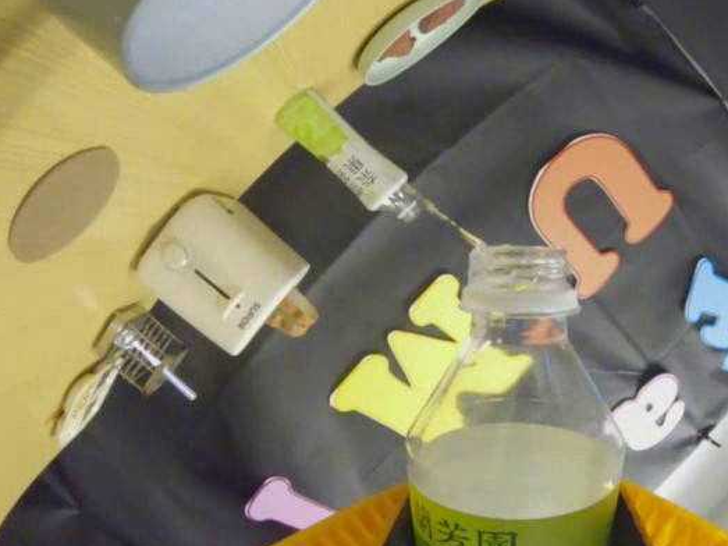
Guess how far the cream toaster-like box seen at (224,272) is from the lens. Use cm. Around 46.7 centimetres.
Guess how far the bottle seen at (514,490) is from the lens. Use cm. Around 9.0 centimetres.
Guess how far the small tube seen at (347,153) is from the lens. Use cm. Around 49.1 centimetres.
